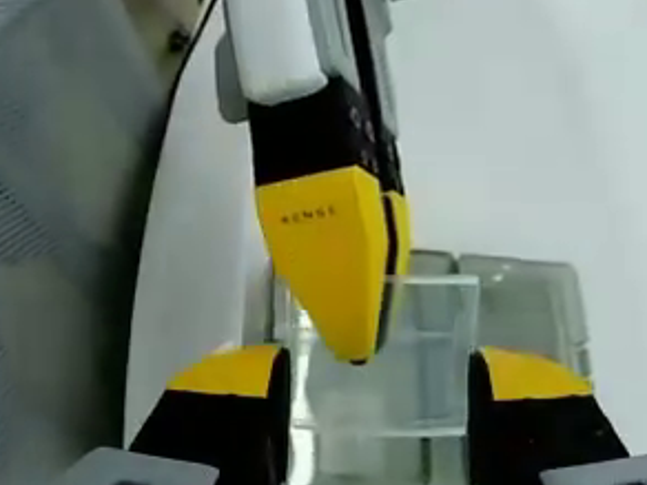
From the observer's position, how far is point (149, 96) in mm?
320

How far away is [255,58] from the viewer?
0.330 ft

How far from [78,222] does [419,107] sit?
296 mm

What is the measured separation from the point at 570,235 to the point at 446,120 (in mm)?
159

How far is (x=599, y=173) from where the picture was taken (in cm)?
43.2

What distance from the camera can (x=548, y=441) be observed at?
0.070 metres

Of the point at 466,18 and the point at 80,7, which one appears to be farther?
the point at 466,18

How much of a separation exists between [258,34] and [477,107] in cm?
36.8

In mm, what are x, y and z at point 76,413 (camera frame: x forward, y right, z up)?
(243, -149, -109)

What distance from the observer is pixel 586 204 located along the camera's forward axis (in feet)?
1.341

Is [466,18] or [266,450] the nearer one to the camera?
[266,450]

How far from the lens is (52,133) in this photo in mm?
232

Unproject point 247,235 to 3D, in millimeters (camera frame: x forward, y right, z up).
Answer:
(316, -52, 4)

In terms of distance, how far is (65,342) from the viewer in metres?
0.248

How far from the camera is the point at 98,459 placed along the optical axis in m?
0.064

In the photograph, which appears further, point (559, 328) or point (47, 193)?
point (559, 328)

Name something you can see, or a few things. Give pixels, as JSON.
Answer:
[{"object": "clear divider", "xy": [413, 424]}]

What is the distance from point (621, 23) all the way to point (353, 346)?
77.2cm
